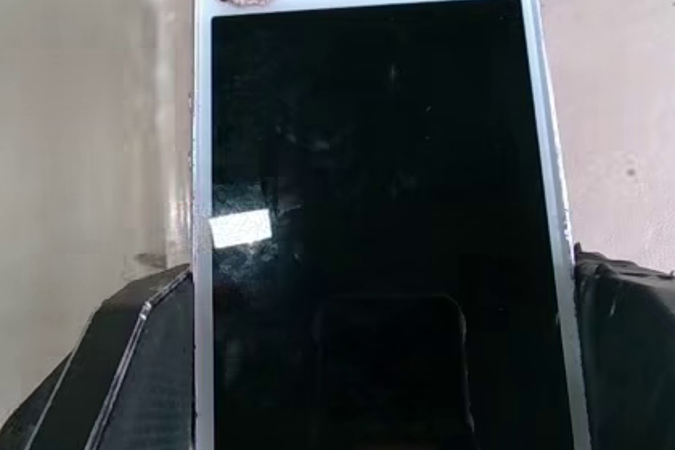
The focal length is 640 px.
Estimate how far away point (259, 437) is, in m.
0.09
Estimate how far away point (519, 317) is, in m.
0.09
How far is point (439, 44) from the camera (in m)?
0.10
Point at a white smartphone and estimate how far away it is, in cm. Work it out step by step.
Pixel: (367, 76)
Opposite edges: (195, 268), (571, 263)
Apparent span = sqrt((571 - 195)^2 + (268 - 263)^2) = 376 px
Physical span: about 5.6 cm
Depth = focal length * physical span / apparent span = 640 * 5.6 / 376 = 9.5 cm
